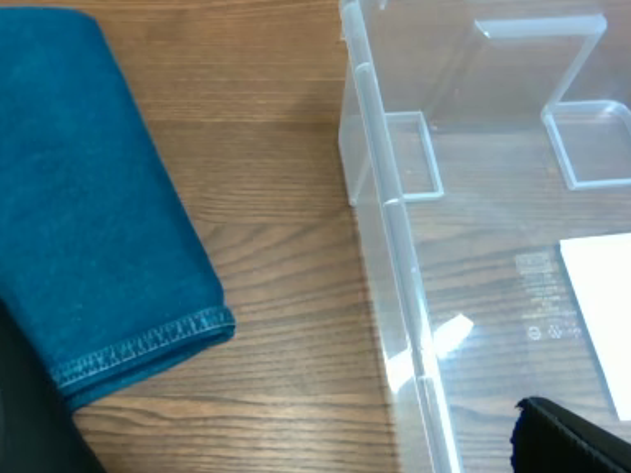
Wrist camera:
> Could you figure out which of the point at (276, 414) and the point at (525, 150) is farther away?
1: the point at (525, 150)
2: the point at (276, 414)
1
> If you measured straight from the point at (276, 414) to the point at (626, 432) with a ruler, what would you get?
1: 22.2 cm
2: 42.3 cm
1
> How far off is the point at (7, 23) from whoever took this picture?
1: 52.8 cm
2: 35.3 cm
2
> What depth does the camera see the point at (183, 427) at?
1: 32.8 cm
2: 15.7 cm
3: 7.5 cm
4: 3.6 cm
1
> Which is at a greater distance from the camera, the point at (130, 68) or the point at (153, 355)?
1: the point at (130, 68)
2: the point at (153, 355)
1
